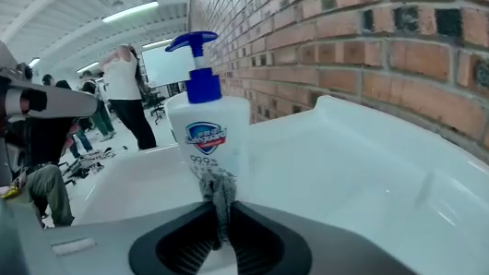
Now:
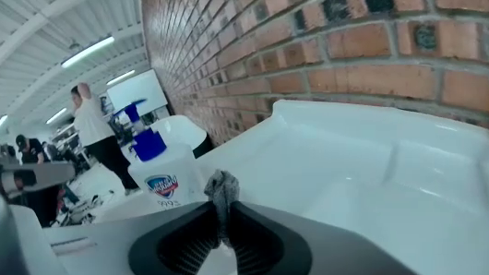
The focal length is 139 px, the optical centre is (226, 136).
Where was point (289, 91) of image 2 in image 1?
[338, 89]
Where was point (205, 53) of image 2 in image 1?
[254, 32]
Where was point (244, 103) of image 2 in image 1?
[283, 91]
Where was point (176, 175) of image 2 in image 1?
[227, 128]
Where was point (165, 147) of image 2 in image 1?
[220, 95]
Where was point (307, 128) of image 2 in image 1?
[348, 131]
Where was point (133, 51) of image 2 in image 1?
[175, 19]
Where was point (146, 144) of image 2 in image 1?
[199, 85]
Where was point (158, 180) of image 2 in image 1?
[204, 128]
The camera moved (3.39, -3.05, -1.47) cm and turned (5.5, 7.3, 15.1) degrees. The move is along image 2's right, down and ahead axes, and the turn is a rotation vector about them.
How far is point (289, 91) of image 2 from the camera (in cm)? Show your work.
In image 1: (338, 89)
Lens distortion: too large to triangulate
Estimated depth ≈ 32.0 cm
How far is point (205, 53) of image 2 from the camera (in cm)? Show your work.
In image 1: (254, 32)
Lens distortion: too large to triangulate
Estimated depth ≈ 58.1 cm
